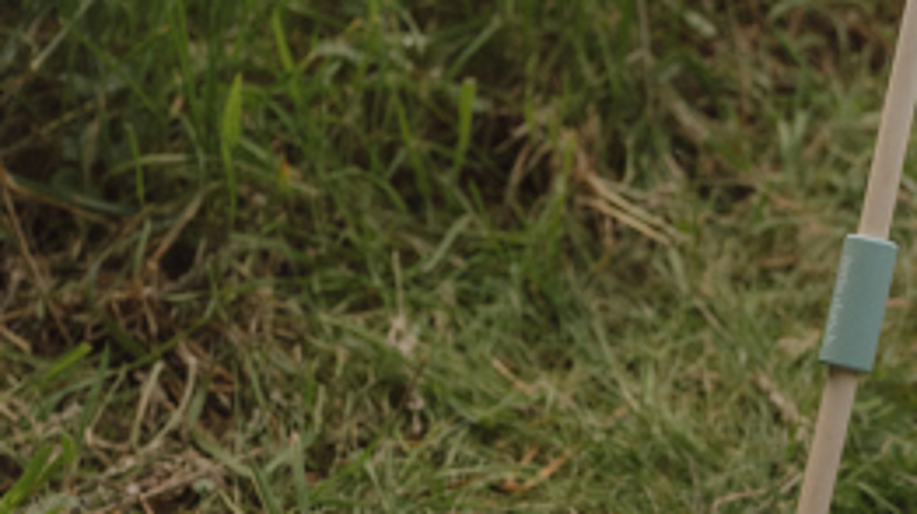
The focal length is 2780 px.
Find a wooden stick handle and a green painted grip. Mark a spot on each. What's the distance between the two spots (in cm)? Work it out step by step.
Wooden stick handle: pixel (866, 225), depth: about 116.2 cm
Green painted grip: pixel (859, 302), depth: about 117.9 cm
Gap across the image: about 3.2 cm
Depth gap = 117.9 - 116.2 = 1.7 cm
Straight-line distance = sqrt(gap across the image^2 + depth gap^2) = sqrt(3.2^2 + 1.7^2) = 3.6 cm
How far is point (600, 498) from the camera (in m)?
1.49
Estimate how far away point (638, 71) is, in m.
1.77
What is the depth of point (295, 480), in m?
1.46
